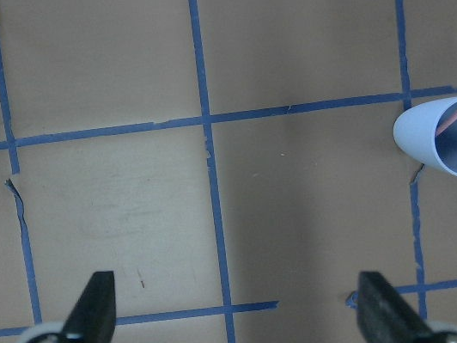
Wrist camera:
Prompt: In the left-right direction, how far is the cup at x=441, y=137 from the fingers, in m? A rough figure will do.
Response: right 0.27 m

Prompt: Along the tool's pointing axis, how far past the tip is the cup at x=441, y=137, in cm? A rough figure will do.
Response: approximately 31 cm

